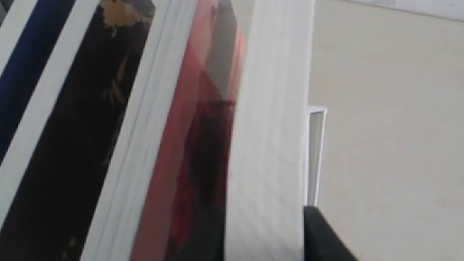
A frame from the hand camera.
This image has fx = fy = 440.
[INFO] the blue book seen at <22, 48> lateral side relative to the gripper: Left
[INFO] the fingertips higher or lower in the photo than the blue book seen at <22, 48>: Lower
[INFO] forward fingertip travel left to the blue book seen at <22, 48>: 79 millimetres
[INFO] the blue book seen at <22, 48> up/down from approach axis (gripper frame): Up 36 millimetres
